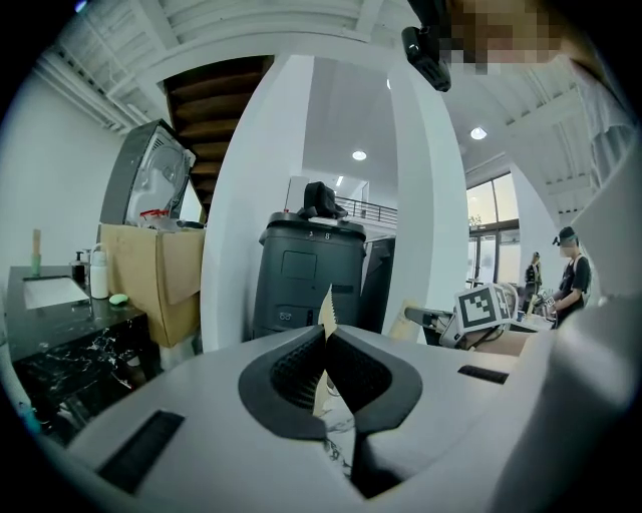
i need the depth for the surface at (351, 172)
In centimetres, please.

Estimated at 626cm.

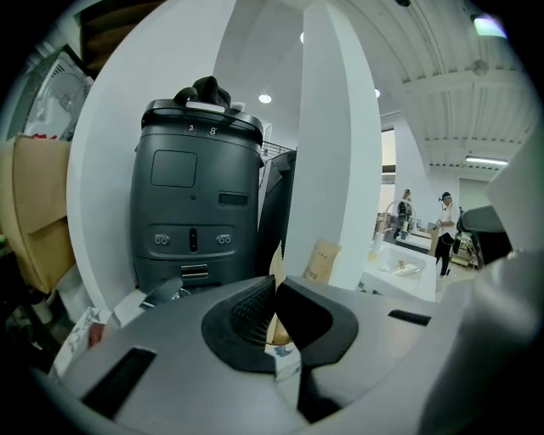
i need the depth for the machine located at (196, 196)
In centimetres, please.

Estimated at 41cm.

